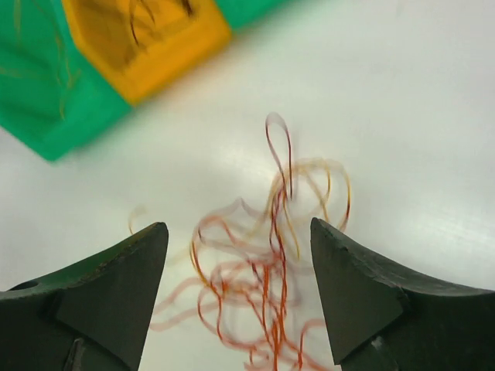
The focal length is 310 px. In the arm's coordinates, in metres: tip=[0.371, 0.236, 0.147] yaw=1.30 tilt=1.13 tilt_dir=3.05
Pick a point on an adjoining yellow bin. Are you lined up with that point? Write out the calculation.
Adjoining yellow bin: pixel (148, 57)
Going straight down, the gripper lands at: (293, 239)
Offset right in the image ≈ -0.109 m
Offset up in the image ≈ 0.163 m
Image right, in the arm's axes = (cos(yaw), sin(yaw)) = (cos(1.30), sin(1.30)) = (0.267, 0.964)
Image up, in the arm's axes = (-sin(yaw), cos(yaw)) = (-0.964, 0.267)
Move = offset right * image right + offset up * image up = -0.109 * (0.267, 0.964) + 0.163 * (-0.964, 0.267) = (-0.186, -0.062) m
New position = tip + move = (0.371, 0.236) + (-0.186, -0.062) = (0.185, 0.174) m
Distance to move = sqrt((-0.186)^2 + (-0.062)^2) = 0.196 m
Lined up (within 0.02 m)? 0.196 >= 0.02, so no
